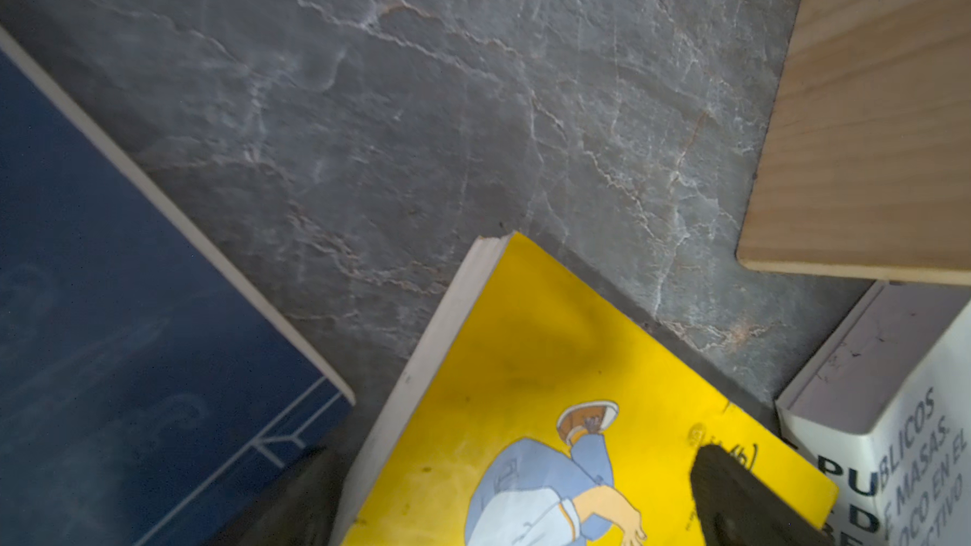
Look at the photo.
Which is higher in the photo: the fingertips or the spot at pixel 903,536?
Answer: In the photo, the fingertips appear higher than the spot at pixel 903,536.
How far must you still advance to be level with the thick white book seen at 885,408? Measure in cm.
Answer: 6.1 cm ahead.
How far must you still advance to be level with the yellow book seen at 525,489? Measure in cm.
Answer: 0.7 cm ahead.
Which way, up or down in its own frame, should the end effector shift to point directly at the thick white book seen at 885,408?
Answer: Move the gripper down.
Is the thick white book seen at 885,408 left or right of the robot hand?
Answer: Right for the thick white book seen at 885,408.
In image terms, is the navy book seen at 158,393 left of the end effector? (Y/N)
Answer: Y
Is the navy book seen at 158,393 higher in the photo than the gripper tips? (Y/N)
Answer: Y.
